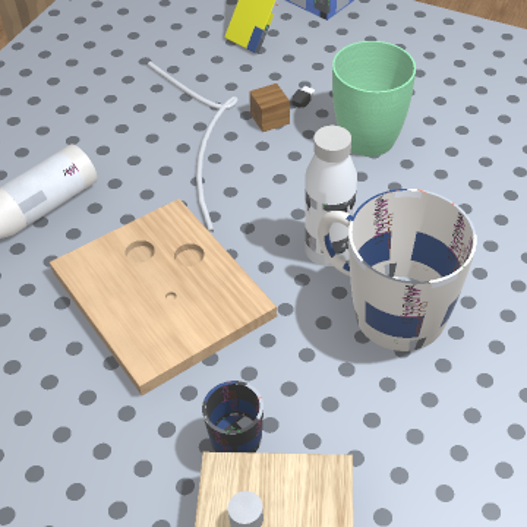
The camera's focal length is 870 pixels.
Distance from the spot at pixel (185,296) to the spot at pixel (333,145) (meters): 0.182
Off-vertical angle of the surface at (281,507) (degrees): 90
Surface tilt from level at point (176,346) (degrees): 0
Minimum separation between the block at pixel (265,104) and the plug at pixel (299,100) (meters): 0.014
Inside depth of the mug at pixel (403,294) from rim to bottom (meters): 0.099
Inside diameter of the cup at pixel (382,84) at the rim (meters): 0.075
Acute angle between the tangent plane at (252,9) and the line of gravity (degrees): 38
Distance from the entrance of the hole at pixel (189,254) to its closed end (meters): 0.008
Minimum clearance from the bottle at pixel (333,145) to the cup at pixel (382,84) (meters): 0.095
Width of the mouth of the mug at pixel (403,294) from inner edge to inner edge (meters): 0.095
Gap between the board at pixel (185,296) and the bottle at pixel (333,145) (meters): 0.061
